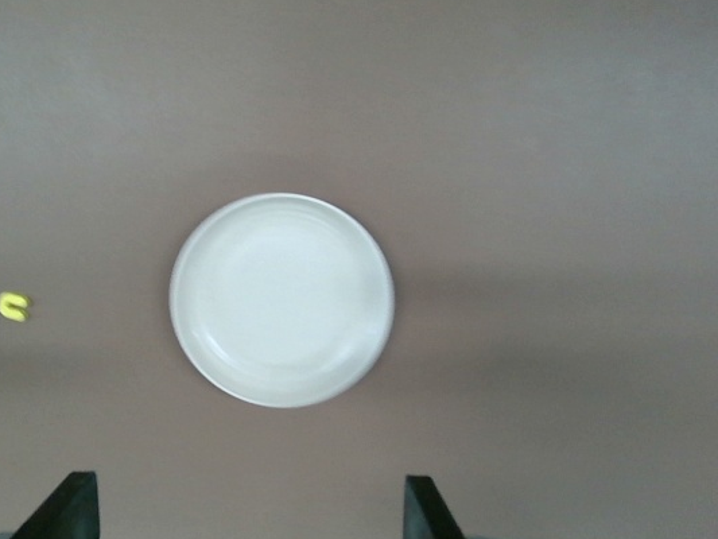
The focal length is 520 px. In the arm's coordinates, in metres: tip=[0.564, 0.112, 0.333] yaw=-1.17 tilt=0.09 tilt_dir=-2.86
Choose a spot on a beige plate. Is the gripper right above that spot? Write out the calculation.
Beige plate: at (283, 299)
Spot straight below the gripper: (278, 287)
Error right in the image ≈ 0.004 m
Error up in the image ≈ -0.011 m
Image right, in the arm's axes = (cos(yaw), sin(yaw)) = (cos(-1.17), sin(-1.17)) = (0.390, -0.921)
Image up, in the arm's axes = (-sin(yaw), cos(yaw)) = (0.921, 0.390)
Move = error right · image right + error up · image up = 0.004 · (0.390, -0.921) + (-0.011) · (0.921, 0.390) = (-0.009, -0.008) m
Target = tip + move = (0.564, 0.112) + (-0.009, -0.008) = (0.555, 0.104) m
Length of the move = √((-0.009)² + (-0.008)²) = 0.012 m
Lined up (within 0.02 m)? 0.012 < 0.02, so yes
